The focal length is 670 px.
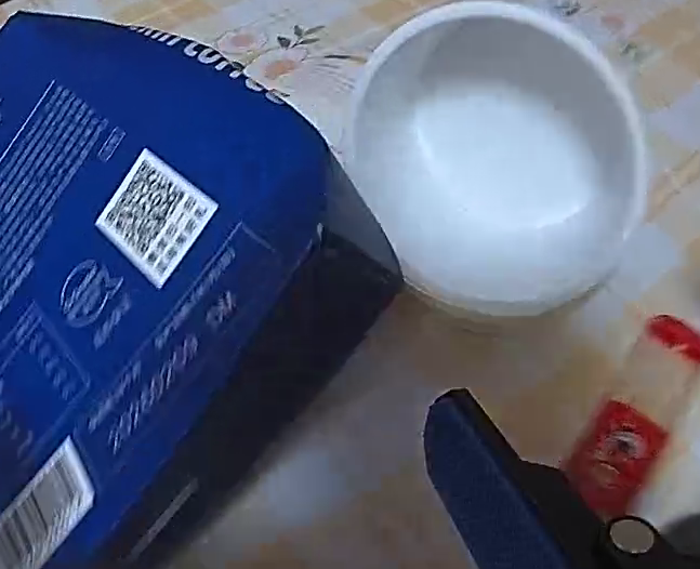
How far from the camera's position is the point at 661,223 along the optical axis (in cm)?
22.9

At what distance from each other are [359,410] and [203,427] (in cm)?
8.0

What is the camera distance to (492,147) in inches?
7.47

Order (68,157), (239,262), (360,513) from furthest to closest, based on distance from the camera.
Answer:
1. (360,513)
2. (68,157)
3. (239,262)

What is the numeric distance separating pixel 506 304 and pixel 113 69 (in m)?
0.122

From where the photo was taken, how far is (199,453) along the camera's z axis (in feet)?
0.401

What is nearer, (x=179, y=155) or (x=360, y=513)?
(x=179, y=155)

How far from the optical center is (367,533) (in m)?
0.168

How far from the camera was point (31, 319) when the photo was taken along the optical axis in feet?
0.458

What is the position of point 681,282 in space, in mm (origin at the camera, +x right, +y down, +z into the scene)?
(117, 3, 212)

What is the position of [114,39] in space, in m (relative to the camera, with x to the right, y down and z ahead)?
(-0.061, -0.066, 0.161)

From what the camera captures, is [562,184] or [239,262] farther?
[562,184]

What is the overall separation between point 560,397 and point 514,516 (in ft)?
0.352

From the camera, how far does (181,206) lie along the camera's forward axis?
0.435 ft

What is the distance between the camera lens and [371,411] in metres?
0.191

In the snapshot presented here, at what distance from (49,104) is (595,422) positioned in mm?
175

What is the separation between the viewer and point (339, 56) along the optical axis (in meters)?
0.306

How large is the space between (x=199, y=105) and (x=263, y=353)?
58 millimetres

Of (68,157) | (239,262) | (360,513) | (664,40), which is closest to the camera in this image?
(239,262)

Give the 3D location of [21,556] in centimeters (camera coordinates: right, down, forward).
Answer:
(-6.4, 5.9, 11.9)

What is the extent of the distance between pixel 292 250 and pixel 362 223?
0.072 ft

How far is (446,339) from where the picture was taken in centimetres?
20.5

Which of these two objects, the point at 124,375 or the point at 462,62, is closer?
the point at 124,375
